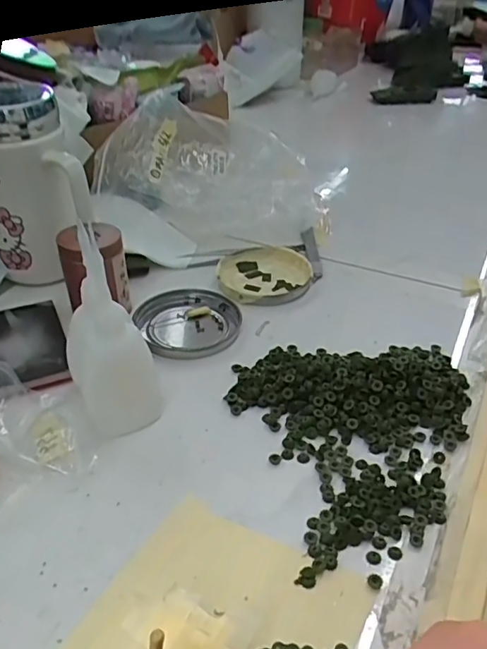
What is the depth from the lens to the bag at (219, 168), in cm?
54.2
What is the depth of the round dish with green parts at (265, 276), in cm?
47.6
